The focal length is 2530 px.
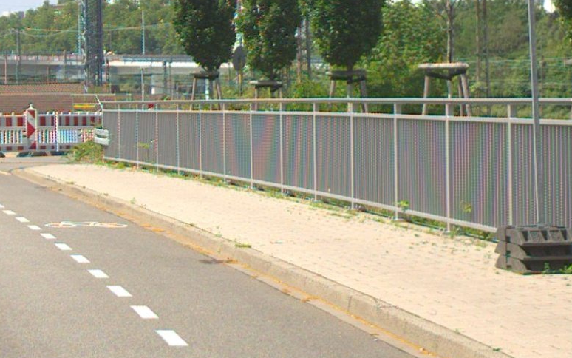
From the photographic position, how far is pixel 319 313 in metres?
18.0

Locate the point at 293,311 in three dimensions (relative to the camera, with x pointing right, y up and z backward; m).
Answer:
(0.05, -0.93, -18.07)

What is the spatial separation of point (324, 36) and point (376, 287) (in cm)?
2794

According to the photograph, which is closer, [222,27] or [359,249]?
[359,249]

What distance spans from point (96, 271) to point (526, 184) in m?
3.94

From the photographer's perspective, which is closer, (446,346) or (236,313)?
(446,346)

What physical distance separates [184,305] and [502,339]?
13.9 feet

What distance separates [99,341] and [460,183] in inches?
392

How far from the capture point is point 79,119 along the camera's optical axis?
212 ft

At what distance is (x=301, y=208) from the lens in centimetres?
3016

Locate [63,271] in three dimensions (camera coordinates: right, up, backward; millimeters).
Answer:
(-1916, -791, -21779)

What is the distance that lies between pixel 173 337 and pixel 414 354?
68.5 inches

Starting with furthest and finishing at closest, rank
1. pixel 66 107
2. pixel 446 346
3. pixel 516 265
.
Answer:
pixel 66 107 > pixel 516 265 > pixel 446 346

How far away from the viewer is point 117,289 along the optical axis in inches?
792

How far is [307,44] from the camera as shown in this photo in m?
46.6

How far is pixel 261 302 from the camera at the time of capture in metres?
18.9

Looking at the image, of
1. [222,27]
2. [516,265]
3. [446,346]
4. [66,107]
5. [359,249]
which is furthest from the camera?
[66,107]

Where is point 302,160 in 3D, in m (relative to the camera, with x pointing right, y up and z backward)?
(0.23, 0.24, -34.44)

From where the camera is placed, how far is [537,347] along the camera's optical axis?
1448cm

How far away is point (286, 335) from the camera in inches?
644

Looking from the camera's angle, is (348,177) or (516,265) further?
(348,177)

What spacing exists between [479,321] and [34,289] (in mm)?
5165

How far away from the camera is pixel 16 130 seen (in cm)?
6308
